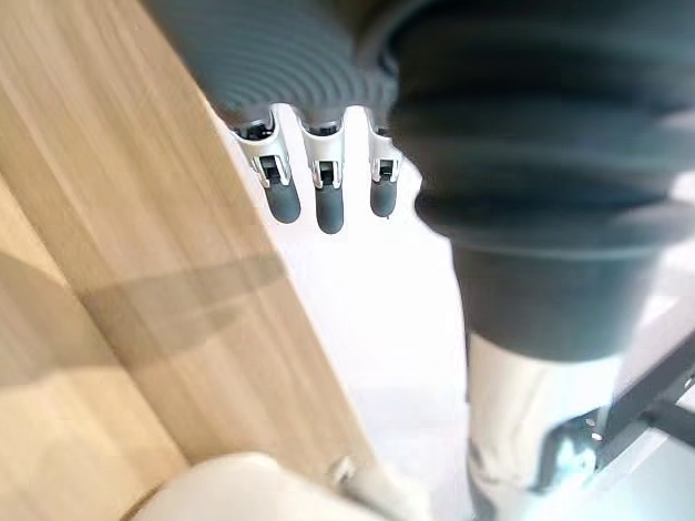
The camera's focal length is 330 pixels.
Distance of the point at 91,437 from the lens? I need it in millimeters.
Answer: 103mm.
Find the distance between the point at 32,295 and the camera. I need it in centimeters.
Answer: 9.8cm from the camera.
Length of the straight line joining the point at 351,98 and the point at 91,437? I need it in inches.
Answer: roughly 4.8in
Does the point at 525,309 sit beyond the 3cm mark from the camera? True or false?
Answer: true
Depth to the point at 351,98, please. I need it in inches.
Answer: About 2.8in.
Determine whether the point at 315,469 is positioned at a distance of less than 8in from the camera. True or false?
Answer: true
